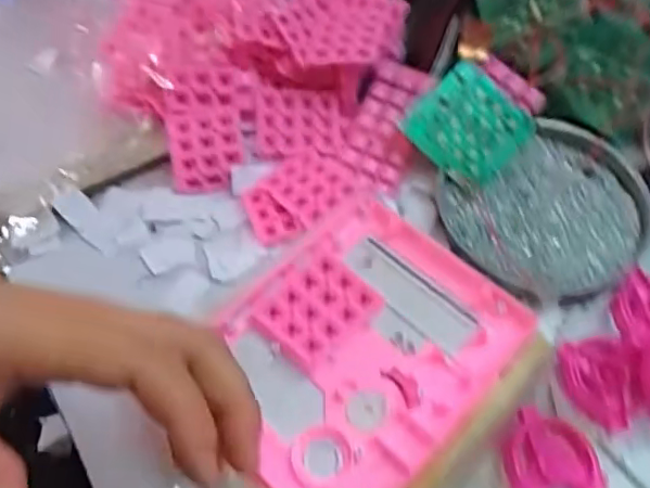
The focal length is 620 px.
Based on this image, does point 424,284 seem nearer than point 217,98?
Yes

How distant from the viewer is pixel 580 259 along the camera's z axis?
1.277ft

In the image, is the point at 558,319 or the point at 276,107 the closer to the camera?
the point at 558,319

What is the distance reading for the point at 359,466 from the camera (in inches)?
12.02

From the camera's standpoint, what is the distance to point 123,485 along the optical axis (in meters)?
0.343

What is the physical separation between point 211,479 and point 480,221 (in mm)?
273

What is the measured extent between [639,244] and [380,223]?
0.167 metres

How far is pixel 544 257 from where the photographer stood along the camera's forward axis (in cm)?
39.0

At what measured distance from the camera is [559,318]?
0.378 m

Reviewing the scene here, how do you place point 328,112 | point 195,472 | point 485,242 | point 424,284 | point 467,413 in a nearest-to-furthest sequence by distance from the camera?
point 195,472 → point 467,413 → point 424,284 → point 485,242 → point 328,112

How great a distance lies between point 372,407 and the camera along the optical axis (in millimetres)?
329

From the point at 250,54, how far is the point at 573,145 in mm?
239

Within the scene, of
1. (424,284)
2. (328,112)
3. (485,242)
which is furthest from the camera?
(328,112)

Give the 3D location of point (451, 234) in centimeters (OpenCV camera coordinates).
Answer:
(8.4, -0.6, 40.7)

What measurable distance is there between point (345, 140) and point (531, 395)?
0.705 ft

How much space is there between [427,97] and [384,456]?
238 millimetres

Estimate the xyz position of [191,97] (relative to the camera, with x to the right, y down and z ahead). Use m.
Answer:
(-0.092, -0.102, 0.430)

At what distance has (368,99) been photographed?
0.447 meters

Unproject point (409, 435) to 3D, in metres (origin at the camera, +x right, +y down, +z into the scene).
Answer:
(0.043, 0.097, 0.311)

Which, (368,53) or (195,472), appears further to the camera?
(368,53)

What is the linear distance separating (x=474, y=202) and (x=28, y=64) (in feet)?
1.235

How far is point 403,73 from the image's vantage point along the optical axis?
0.427 metres

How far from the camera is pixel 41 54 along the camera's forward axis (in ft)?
1.657
